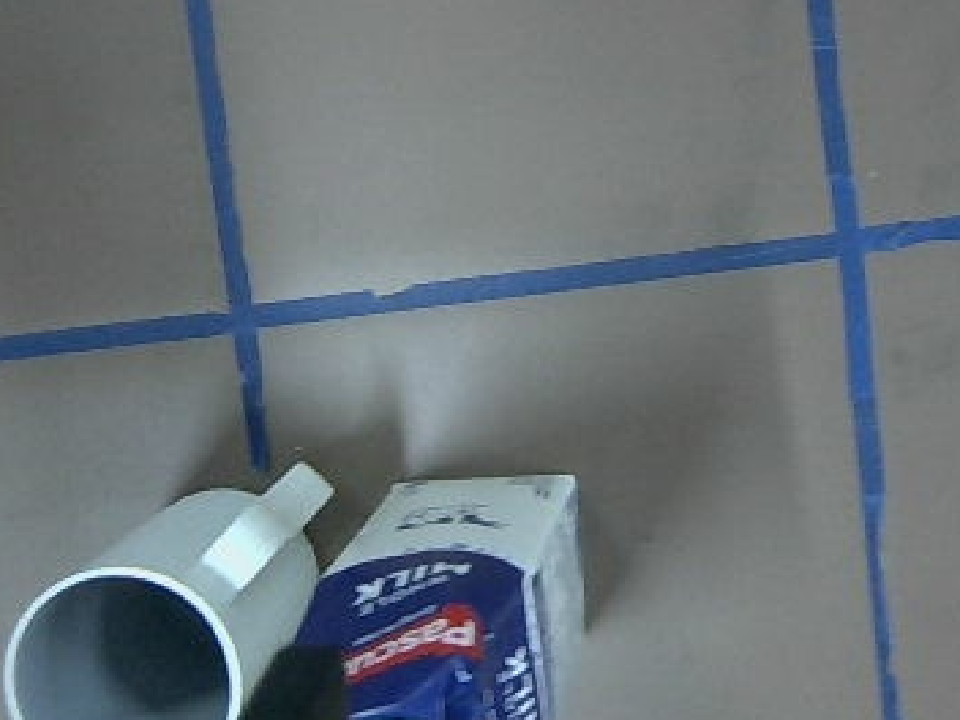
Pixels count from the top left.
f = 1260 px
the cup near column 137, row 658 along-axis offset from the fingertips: 31.5 centimeters
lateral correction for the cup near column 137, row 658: left
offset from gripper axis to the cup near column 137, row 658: 20.3 centimeters to the left, then 14.6 centimeters down
